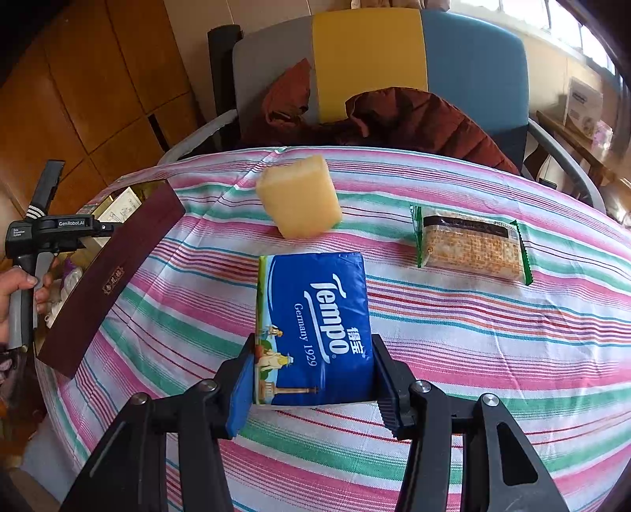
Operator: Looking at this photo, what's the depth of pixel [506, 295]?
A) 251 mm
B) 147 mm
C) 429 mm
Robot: B
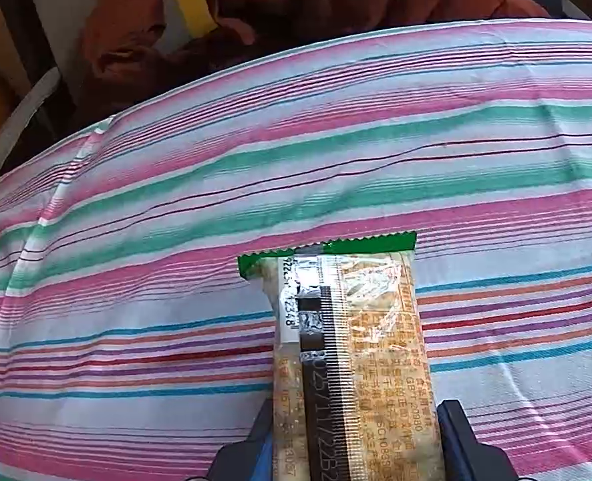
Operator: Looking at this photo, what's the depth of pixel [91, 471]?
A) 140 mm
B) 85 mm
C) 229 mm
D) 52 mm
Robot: A
